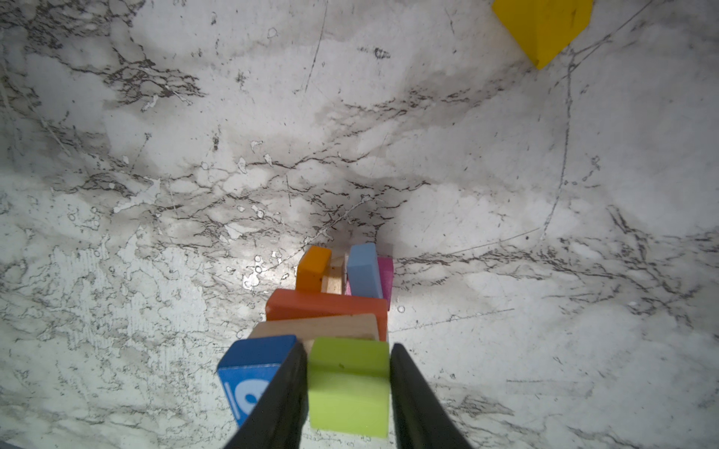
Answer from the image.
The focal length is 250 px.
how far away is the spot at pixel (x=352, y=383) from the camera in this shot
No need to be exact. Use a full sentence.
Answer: The depth of the spot at pixel (x=352, y=383) is 9 centimetres.
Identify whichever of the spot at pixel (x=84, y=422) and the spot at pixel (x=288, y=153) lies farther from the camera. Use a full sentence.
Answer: Of the pair the spot at pixel (x=84, y=422) and the spot at pixel (x=288, y=153), the one farther out is the spot at pixel (x=84, y=422).
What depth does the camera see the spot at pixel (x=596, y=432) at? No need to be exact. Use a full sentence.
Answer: The camera sees the spot at pixel (x=596, y=432) at a depth of 19 centimetres.
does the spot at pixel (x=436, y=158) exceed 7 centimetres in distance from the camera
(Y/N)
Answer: Y.
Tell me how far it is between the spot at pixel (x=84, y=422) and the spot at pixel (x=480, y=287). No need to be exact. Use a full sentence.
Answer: The spot at pixel (x=84, y=422) and the spot at pixel (x=480, y=287) sit about 40 centimetres from each other.
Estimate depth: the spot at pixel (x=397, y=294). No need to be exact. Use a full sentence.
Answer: The distance from the camera to the spot at pixel (x=397, y=294) comes out to 18 centimetres.
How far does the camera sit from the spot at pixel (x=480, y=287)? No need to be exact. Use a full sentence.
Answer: The spot at pixel (x=480, y=287) appears at a camera distance of 17 centimetres.
